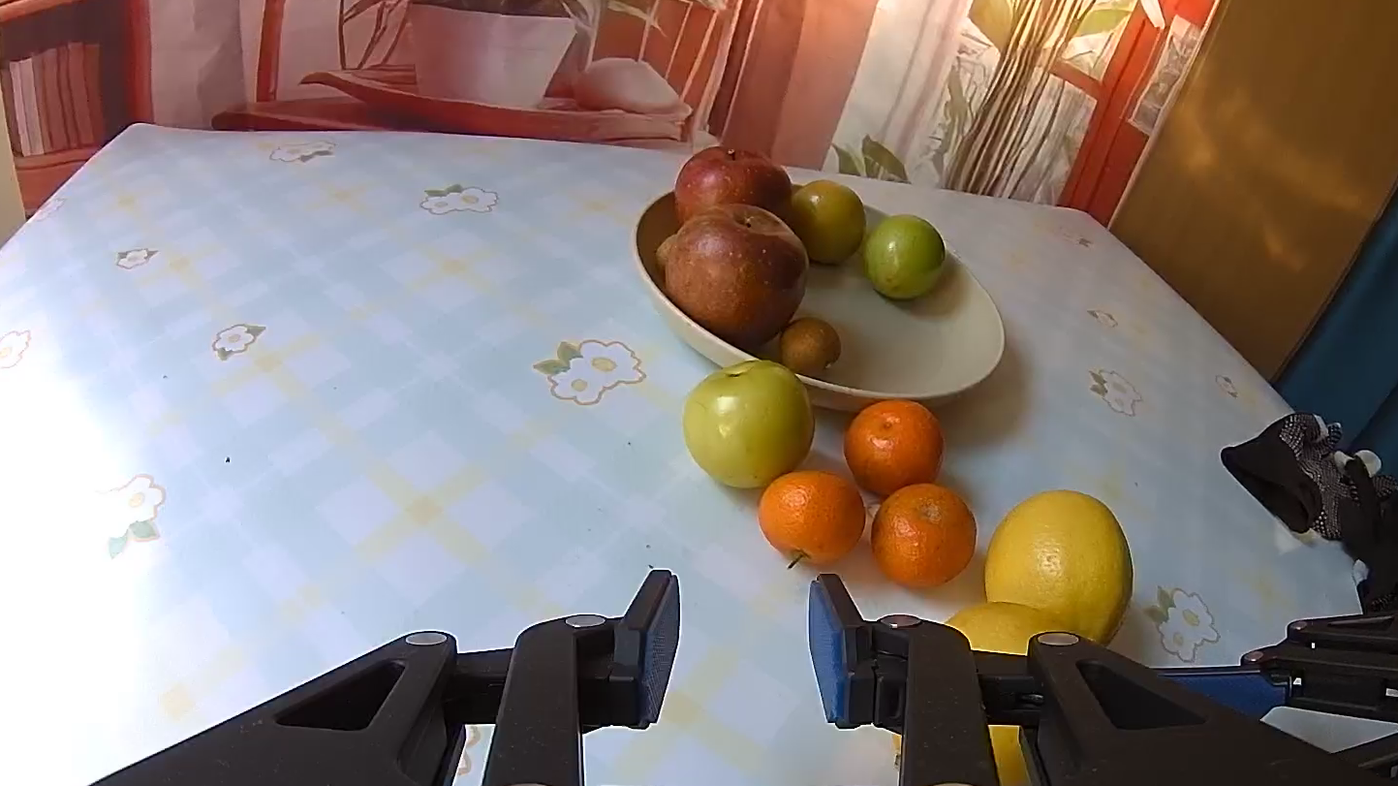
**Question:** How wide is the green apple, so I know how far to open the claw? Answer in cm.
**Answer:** around 4.7 cm

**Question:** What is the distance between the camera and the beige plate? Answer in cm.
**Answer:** around 37.1 cm

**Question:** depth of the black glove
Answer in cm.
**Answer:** around 34.9 cm

